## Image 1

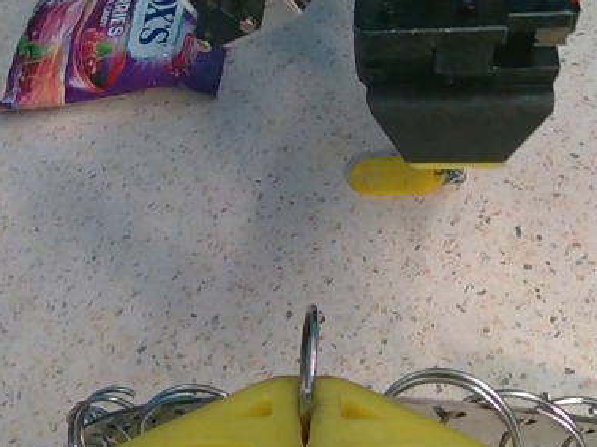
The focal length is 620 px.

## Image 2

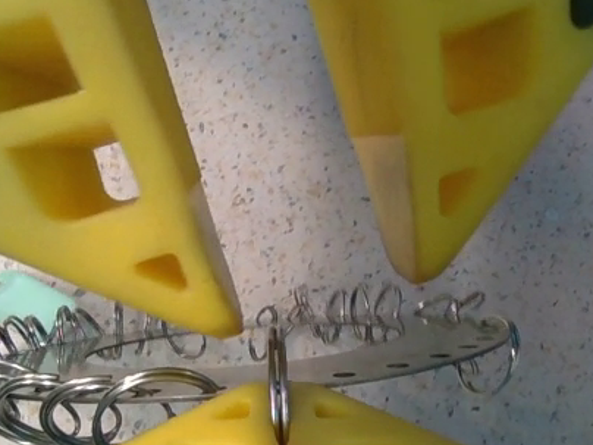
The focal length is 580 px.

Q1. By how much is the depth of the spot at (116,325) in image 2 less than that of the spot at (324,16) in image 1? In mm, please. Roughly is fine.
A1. 155

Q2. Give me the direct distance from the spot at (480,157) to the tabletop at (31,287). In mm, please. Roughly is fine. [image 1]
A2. 251

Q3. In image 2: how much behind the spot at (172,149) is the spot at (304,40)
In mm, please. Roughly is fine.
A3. 217

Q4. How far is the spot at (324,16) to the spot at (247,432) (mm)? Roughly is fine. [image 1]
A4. 350

